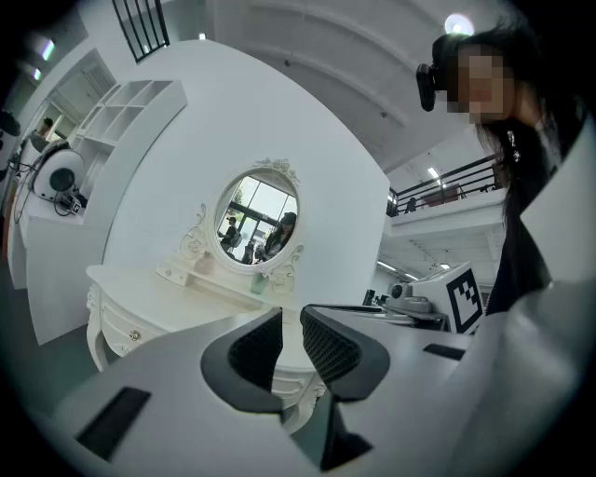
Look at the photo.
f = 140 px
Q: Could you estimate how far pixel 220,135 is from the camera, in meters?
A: Roughly 0.733m from the viewpoint.
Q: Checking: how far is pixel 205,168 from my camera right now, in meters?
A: Roughly 0.699m from the viewpoint.
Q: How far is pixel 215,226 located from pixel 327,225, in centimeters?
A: About 64.8cm.
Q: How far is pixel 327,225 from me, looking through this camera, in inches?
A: It's about 33.7in away.
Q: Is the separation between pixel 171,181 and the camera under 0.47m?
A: no
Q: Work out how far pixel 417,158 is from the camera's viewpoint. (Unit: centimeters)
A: That's 318.6cm.
